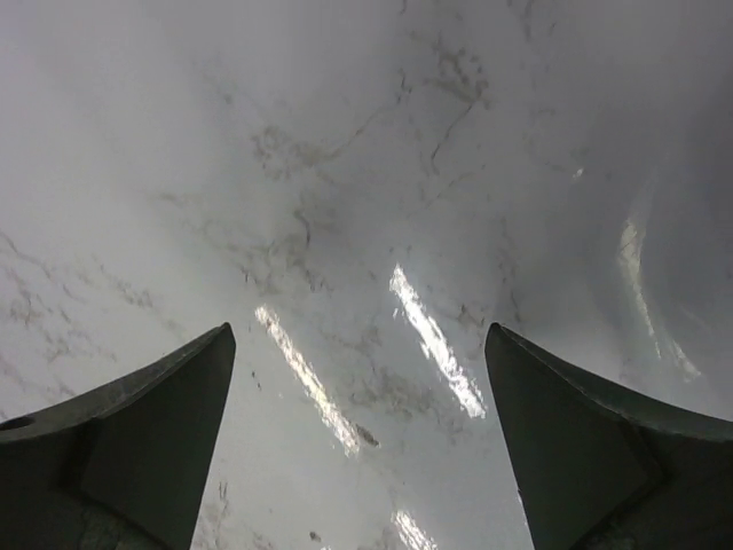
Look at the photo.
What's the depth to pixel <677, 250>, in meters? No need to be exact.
0.13 meters.
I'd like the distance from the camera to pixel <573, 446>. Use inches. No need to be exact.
4 inches.
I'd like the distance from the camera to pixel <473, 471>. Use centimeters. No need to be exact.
18 centimeters.
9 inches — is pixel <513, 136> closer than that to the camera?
Yep.
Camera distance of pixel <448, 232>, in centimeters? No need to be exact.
15 centimeters.
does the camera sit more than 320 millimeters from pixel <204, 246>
Nope.
